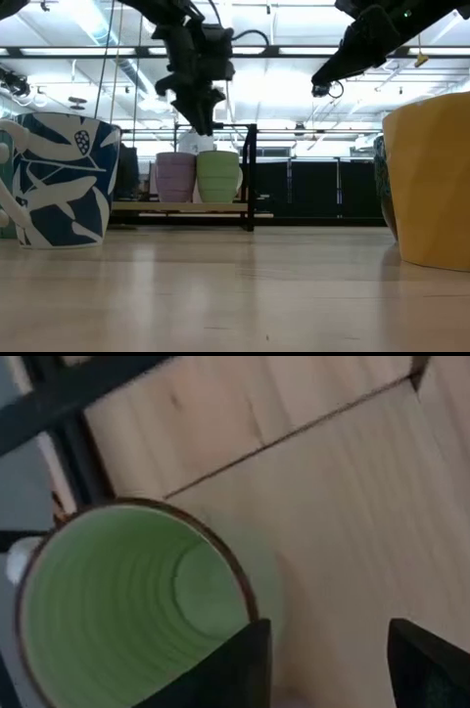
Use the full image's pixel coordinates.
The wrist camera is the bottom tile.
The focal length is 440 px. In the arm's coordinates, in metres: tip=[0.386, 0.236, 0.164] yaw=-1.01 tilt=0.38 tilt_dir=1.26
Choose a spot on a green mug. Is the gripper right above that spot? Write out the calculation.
Green mug: at (131, 608)
Spot straight below the gripper: (378, 586)
Error right in the picture ≈ -0.108 m
Error up in the picture ≈ -0.007 m
Picture right, in the arm's axes = (cos(yaw), sin(yaw)) = (cos(-1.01), sin(-1.01)) = (0.532, -0.847)
Picture up, in the arm's axes = (-sin(yaw), cos(yaw)) = (0.847, 0.532)
Move = error right × picture right + error up × picture up = -0.108 × (0.532, -0.847) + (-0.007) × (0.847, 0.532) = (-0.063, 0.088) m
Goal = tip + move = (0.386, 0.236) + (-0.063, 0.088) = (0.323, 0.324) m
Length of the move = √((-0.063)² + 0.088²) = 0.108 m
Lined up (within 0.02 m)? 0.108 ≥ 0.02, so no
